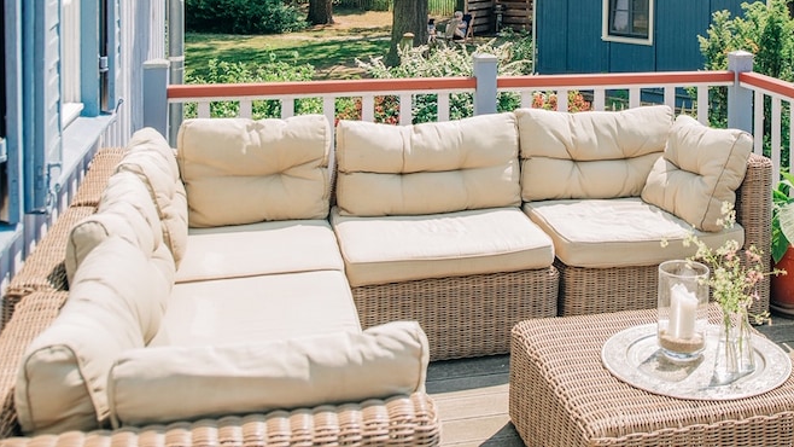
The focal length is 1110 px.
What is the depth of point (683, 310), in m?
3.148
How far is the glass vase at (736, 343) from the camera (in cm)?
316.4
